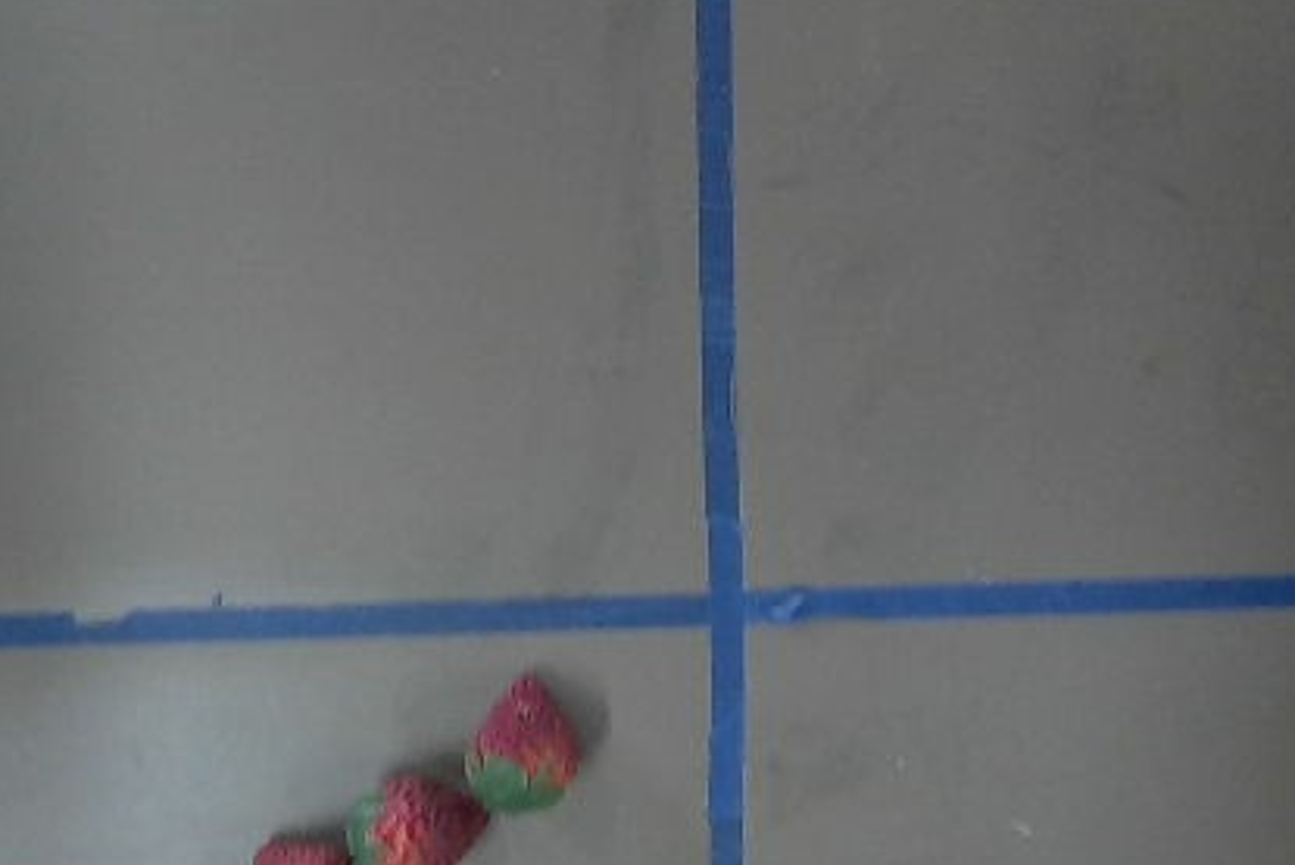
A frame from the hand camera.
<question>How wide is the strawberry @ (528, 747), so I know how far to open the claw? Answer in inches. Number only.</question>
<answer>1.3</answer>
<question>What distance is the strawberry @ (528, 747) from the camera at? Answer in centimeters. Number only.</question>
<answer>40.7</answer>
